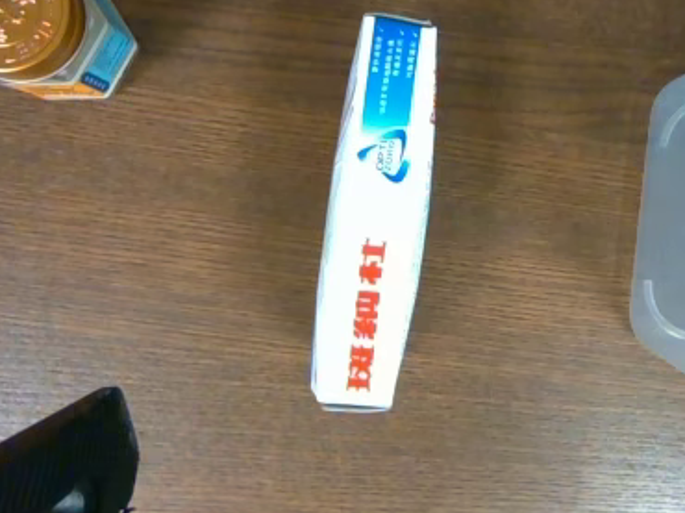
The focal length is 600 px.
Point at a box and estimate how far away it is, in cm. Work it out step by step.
Location: (378, 210)
Endpoints: (350, 410), (403, 19)
Span in the image = √((403 - 350)² + (410 - 19)²) = 395 px
True span ≈ 12.2 cm
Depth = focal length · true span / span in the image = 600 · 12.2 / 395 = 18.5 cm
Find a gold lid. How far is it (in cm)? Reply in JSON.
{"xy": [8, 6], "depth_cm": 17.3}
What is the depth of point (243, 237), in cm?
23.0
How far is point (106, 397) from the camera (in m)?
0.089
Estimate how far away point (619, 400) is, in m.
0.245
